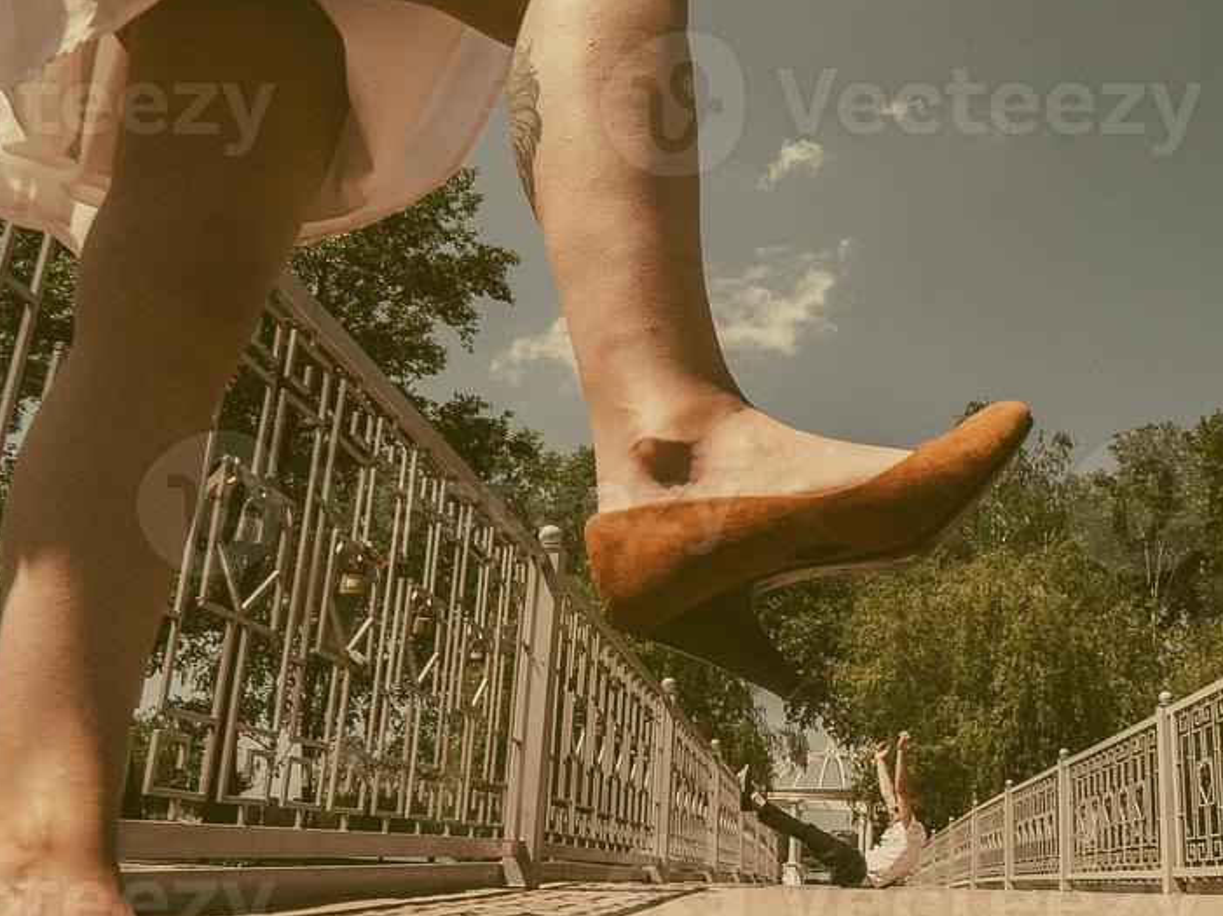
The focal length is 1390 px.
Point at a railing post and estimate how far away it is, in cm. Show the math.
Pixel: (532, 723)
Endpoints: (520, 888), (552, 527)
Apparent size = sqrt((552 - 520)^2 + (888 - 527)^2) = 362 px
Real size: about 115.0 cm
Distance from the camera = focal length * real size / apparent size = 1390 * 115.0 / 362 = 441.6 cm
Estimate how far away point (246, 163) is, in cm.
136.9
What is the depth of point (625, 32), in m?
1.218
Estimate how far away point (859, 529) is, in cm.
113.8
